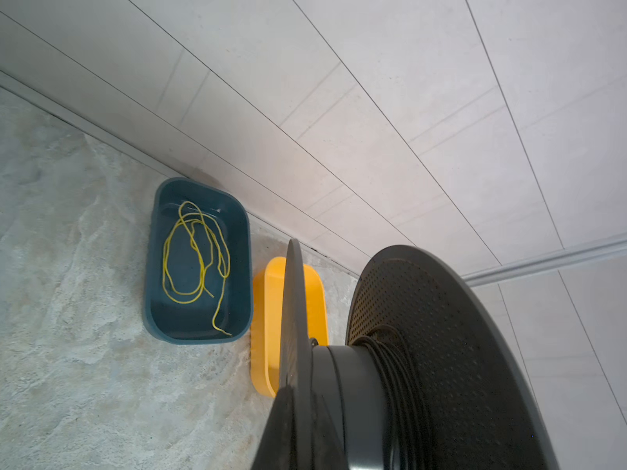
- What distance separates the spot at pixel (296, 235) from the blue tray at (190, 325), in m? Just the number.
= 0.357
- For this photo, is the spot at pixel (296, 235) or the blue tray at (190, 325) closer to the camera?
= blue tray at (190, 325)
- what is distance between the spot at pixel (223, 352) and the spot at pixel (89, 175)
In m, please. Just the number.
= 0.333
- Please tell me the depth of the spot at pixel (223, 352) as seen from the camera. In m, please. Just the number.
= 0.430
